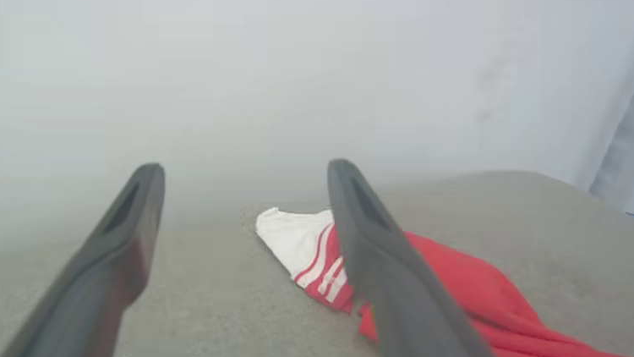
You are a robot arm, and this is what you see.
What is the distance between the spot at pixel x=333, y=338 and the spot at pixel x=246, y=317, measured point to point?
[1] 3.6 cm
[2] 7.0 cm
Answer: 2
What is the distance between the spot at pixel x=607, y=8 and the spot at pixel x=280, y=129, measured point to point?
[1] 147.6 cm
[2] 74.9 cm
[3] 38.0 cm
[4] 19.3 cm
Answer: 2
What is the distance between the spot at pixel x=27, y=275 and the spot at pixel x=187, y=285, measured point to point?
[1] 13.8 cm
[2] 8.9 cm
Answer: 1
